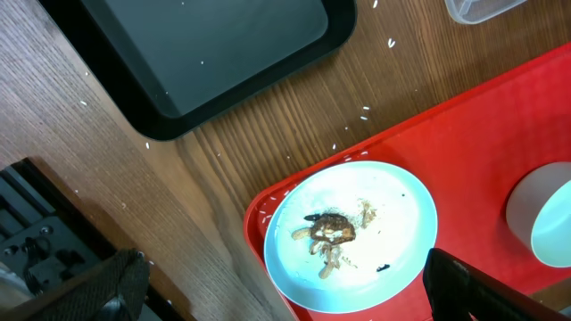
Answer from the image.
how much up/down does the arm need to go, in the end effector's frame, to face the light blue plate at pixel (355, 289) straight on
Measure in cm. down: 21.1
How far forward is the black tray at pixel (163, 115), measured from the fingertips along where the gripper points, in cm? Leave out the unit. 17.2
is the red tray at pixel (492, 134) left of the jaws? Nope
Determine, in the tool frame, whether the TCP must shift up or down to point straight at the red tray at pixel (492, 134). down
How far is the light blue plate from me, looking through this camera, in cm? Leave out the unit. 33.7
